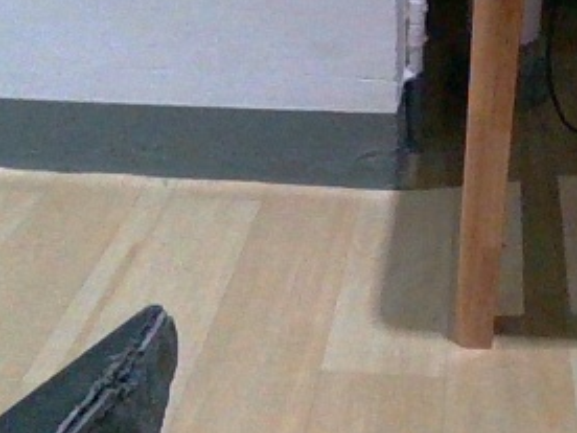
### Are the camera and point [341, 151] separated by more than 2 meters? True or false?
False

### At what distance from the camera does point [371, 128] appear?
About 0.968 meters

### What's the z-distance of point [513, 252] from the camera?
About 0.942 meters

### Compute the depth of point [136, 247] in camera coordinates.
About 1.008 meters

